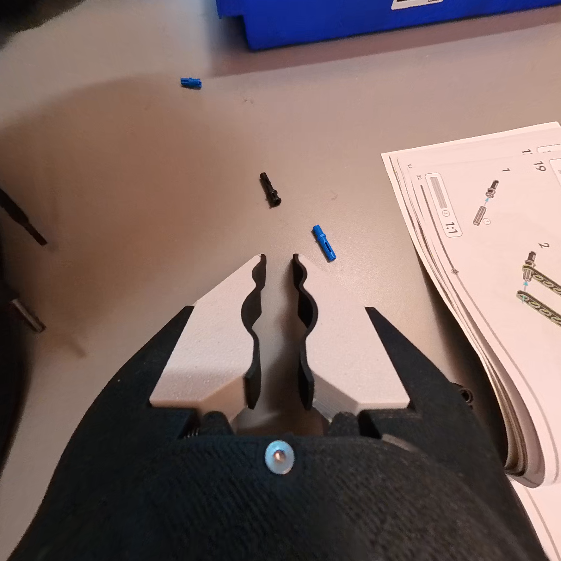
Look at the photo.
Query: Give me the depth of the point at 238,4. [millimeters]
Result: 166 millimeters
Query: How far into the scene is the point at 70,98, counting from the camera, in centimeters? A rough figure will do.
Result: 20 centimeters
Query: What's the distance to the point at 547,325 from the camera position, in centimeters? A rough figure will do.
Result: 12 centimeters
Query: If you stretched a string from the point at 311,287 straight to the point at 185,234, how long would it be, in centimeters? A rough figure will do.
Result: 10 centimeters
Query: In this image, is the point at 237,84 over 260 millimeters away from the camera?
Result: No
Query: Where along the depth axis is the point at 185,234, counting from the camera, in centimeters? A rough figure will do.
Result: 16 centimeters
